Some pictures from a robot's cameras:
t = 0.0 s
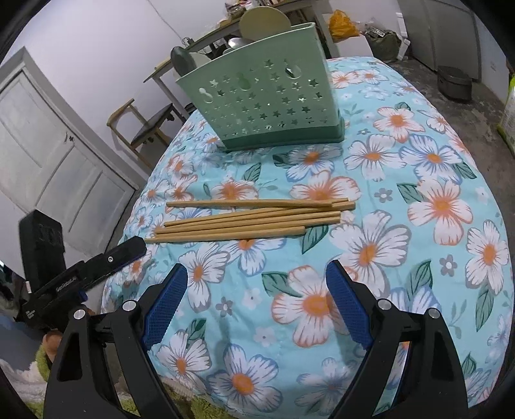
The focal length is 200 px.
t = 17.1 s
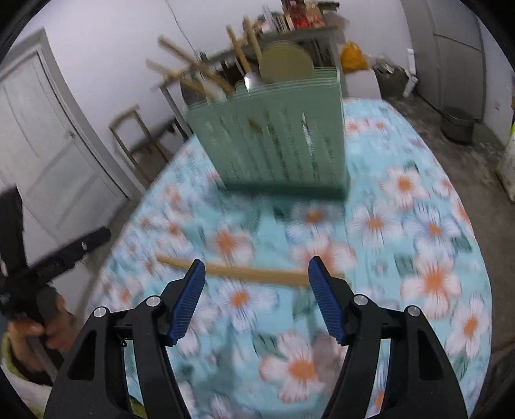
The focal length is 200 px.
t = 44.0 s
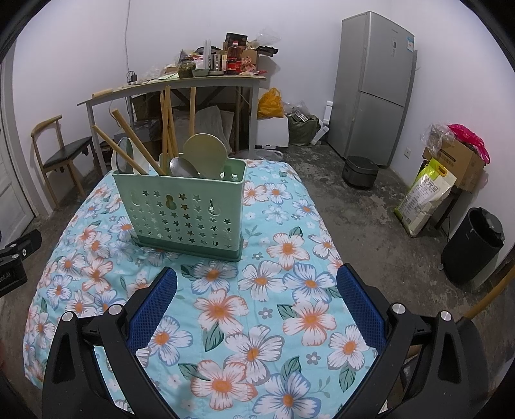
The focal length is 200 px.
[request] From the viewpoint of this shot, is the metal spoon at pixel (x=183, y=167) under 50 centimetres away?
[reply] Yes
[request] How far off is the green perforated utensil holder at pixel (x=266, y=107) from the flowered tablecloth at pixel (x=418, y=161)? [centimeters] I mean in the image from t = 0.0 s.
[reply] Approximately 18.1 centimetres.
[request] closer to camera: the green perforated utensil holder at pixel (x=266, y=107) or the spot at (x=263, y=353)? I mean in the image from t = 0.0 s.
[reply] The spot at (x=263, y=353) is closer.
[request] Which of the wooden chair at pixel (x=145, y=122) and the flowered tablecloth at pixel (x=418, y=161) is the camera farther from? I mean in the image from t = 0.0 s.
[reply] The wooden chair is farther.
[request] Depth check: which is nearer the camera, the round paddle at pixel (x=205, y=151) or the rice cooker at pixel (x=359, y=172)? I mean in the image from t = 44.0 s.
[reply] The round paddle is closer to the camera.
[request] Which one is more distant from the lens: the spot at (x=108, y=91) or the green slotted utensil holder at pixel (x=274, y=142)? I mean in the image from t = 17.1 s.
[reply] The spot at (x=108, y=91) is farther.
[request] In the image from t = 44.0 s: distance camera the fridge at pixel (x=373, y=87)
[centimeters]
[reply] 128.5 centimetres, roughly.
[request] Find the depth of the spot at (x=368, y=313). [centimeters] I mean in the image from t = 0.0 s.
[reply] That's 6.6 centimetres.
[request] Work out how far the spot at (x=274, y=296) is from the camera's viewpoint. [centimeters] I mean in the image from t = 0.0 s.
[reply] Depth: 14.8 centimetres.
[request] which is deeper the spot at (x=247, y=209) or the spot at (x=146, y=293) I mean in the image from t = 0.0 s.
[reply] The spot at (x=247, y=209), I'd say.
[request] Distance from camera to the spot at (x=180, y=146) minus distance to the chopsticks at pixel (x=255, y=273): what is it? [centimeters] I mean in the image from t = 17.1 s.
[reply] Around 174.1 centimetres deeper.
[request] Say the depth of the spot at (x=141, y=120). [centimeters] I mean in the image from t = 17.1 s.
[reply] It's 143.0 centimetres away.
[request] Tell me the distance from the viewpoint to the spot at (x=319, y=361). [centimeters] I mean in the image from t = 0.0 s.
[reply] Around 10.5 centimetres.
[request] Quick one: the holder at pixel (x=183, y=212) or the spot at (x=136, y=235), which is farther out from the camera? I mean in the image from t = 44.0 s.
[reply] The spot at (x=136, y=235) is further away.
